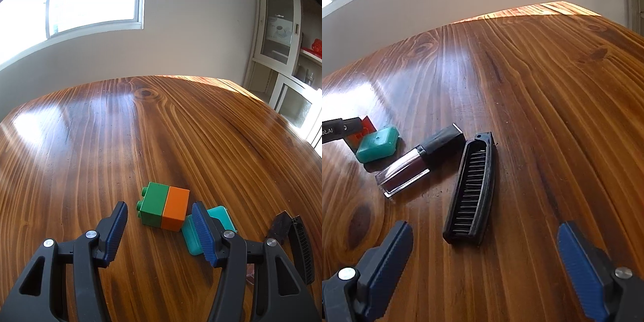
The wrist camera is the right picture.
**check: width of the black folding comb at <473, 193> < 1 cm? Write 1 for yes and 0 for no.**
0

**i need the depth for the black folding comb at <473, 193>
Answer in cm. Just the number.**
17.8

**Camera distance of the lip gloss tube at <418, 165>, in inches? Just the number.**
8.4

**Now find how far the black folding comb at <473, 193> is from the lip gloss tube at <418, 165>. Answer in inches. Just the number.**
2.6

